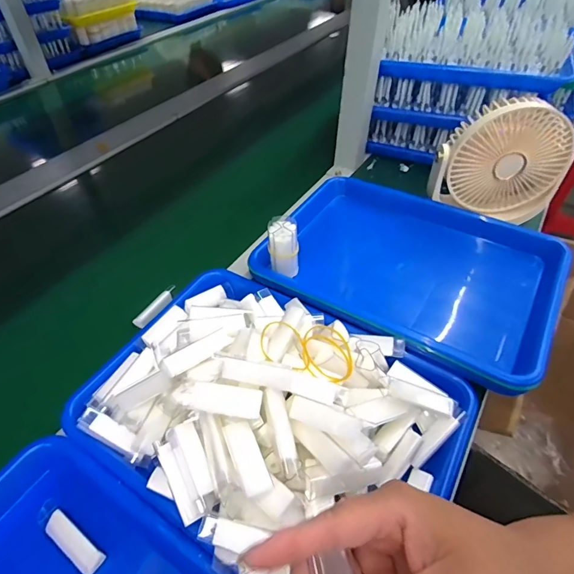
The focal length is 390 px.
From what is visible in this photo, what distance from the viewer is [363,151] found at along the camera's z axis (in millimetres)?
703

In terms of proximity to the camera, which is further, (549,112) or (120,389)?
(549,112)

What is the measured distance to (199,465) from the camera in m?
0.300

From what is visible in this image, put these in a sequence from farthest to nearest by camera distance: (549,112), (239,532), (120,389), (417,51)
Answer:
(417,51), (549,112), (120,389), (239,532)

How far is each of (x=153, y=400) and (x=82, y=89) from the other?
1181 millimetres

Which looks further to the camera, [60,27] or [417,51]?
[60,27]

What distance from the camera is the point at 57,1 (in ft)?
3.406

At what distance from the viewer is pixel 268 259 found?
487 mm

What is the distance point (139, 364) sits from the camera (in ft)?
1.269

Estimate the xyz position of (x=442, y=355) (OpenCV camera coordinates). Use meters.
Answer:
(0.154, 0.069, 0.405)

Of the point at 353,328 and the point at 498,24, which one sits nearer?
the point at 353,328

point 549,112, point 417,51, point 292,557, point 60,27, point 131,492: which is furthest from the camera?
point 60,27

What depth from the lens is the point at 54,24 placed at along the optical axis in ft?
3.466

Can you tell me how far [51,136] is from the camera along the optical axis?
113.3cm

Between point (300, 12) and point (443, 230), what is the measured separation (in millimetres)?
2008

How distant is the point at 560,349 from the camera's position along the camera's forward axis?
0.799 metres

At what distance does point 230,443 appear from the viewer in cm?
29.8

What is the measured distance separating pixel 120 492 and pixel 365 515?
23.1cm

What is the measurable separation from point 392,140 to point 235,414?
2.002 feet

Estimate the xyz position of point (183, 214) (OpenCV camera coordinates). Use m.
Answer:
(-0.211, -0.147, 0.786)

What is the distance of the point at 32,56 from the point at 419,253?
1101 mm

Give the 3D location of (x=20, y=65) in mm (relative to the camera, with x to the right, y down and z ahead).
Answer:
(-714, -593, 1011)

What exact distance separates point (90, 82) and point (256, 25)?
1.267 m
